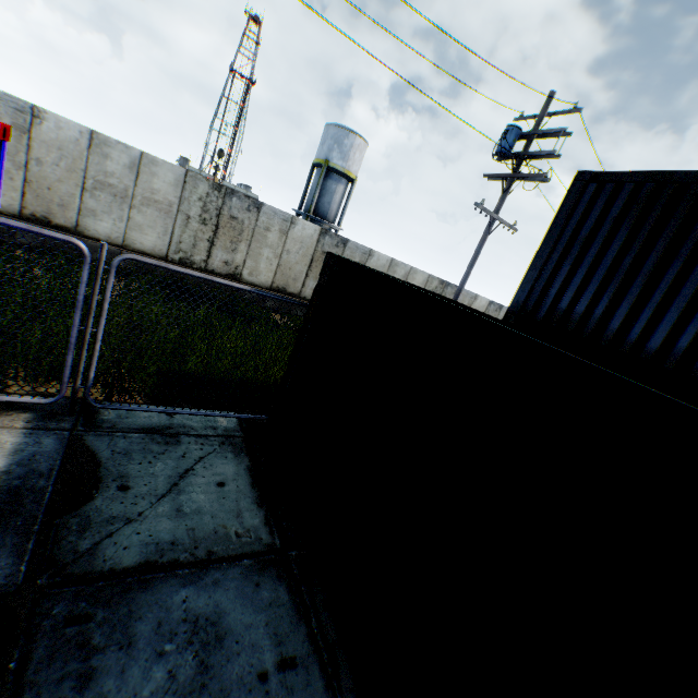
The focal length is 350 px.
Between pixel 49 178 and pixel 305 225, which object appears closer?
pixel 49 178

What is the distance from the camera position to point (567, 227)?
21.3 feet

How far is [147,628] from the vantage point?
2623 millimetres

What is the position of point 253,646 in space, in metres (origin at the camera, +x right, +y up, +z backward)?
(-0.76, -2.36, -2.78)

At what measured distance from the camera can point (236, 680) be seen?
2.54 meters

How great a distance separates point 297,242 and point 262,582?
39.3ft

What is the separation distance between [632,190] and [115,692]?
28.1ft

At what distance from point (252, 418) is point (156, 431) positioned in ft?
4.49

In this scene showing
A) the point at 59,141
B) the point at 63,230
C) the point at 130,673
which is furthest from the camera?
the point at 63,230

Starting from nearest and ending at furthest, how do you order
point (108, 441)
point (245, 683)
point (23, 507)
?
point (245, 683) → point (23, 507) → point (108, 441)

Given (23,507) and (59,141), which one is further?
(59,141)

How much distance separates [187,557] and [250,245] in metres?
11.2

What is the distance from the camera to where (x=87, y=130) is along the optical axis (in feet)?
31.4

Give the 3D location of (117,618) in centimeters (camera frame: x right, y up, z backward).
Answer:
(-173, -202, -261)

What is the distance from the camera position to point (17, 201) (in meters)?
9.51

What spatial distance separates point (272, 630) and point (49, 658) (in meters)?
1.50

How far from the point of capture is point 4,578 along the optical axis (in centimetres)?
258

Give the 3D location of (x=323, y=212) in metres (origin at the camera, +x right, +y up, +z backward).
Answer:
(-2.31, 12.34, -31.47)

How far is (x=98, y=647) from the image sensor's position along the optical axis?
2420 mm

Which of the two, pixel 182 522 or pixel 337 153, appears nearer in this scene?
pixel 182 522

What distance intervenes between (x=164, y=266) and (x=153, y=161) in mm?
8648

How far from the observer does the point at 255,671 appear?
2.63 m

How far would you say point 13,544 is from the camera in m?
2.81
